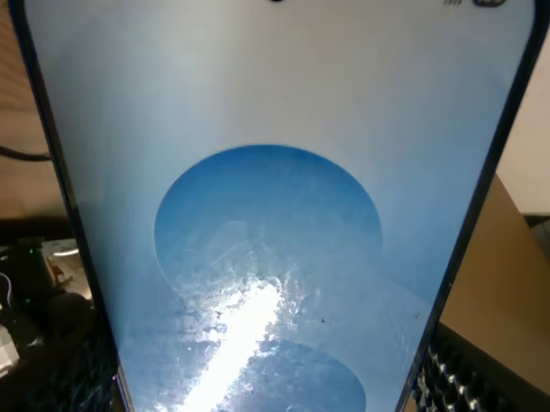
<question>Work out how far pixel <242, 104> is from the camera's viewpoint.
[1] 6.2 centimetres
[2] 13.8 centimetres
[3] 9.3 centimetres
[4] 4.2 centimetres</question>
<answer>[1]</answer>
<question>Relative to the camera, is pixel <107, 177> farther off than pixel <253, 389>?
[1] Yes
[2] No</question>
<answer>[2]</answer>
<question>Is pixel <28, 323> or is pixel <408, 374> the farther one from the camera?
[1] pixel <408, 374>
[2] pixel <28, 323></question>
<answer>[2]</answer>
